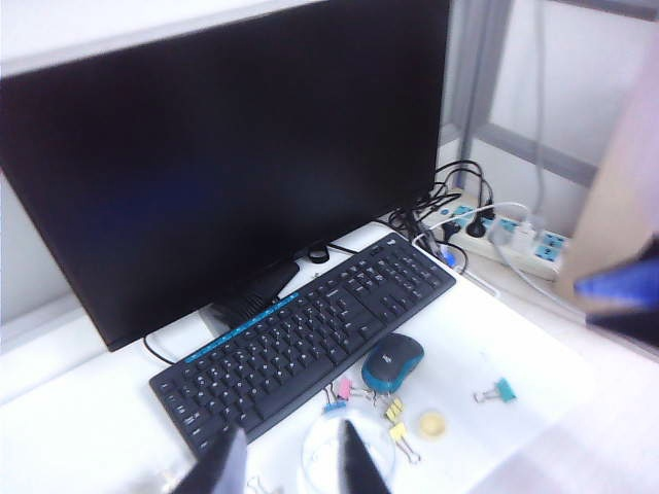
Of the spot at <317, 356> and the spot at <80, 235>, the more distant from the viewpoint is the spot at <317, 356>.
The depth of the spot at <143, 442> is 22.4 inches.
The 3D distance between the spot at <317, 356> and the spot at <618, 137> comes to 18.9 inches.
In camera coordinates, the spot at <216, 290> has a depth of 24.6 inches.
The distance of the spot at <406, 365> from the spot at <216, 290> is about 10.6 inches.
